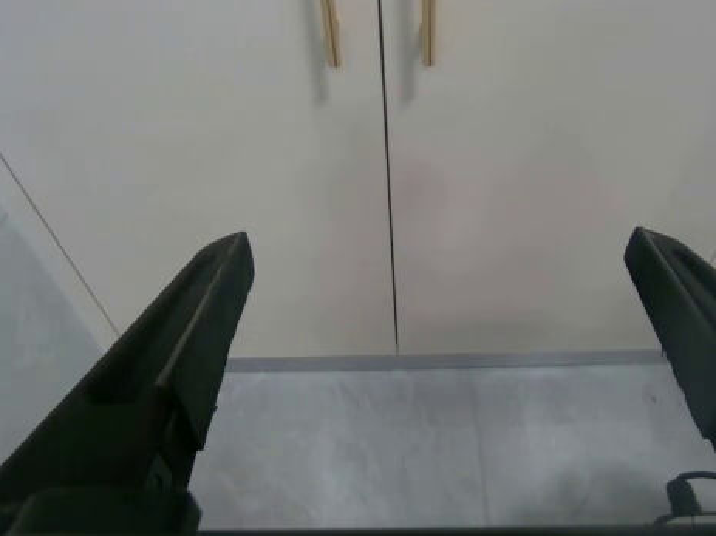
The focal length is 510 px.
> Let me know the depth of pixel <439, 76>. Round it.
By my estimate, pixel <439, 76> is 0.45 metres from the camera.
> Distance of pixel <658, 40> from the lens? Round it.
The camera's distance to pixel <658, 40> comes out to 0.41 metres.
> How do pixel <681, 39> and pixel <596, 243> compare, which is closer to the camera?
For pixel <681, 39> versus pixel <596, 243>, closer to the camera is pixel <681, 39>.
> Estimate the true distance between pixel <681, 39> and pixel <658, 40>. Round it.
The straight-line distance between pixel <681, 39> and pixel <658, 40> is 0.02 metres.
